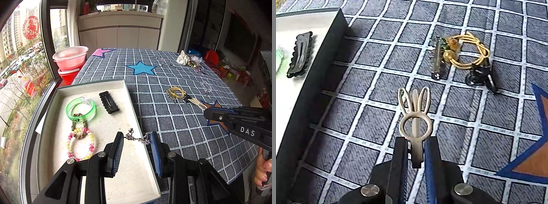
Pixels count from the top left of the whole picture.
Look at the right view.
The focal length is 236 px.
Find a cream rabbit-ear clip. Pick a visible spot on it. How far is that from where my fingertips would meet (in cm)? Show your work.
Where the fingertips would meet: at (415, 150), depth ≈ 12.9 cm
Cream rabbit-ear clip: at (415, 117), depth ≈ 13.6 cm
Ahead = object depth - fingertip depth = 13.6 - 12.9 = 0.7 cm
Right of the fingertips ≈ 0.0 cm
Down from the fingertips ≈ -1.8 cm
Distance = √(ahead² + right² + down²) = √(0.7² + 0.0² + (-1.8)²) = 1.9 cm
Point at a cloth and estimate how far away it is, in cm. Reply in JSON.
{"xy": [497, 131], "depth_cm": 20.7}
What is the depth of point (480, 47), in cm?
25.9
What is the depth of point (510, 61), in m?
0.25
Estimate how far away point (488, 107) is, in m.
0.22
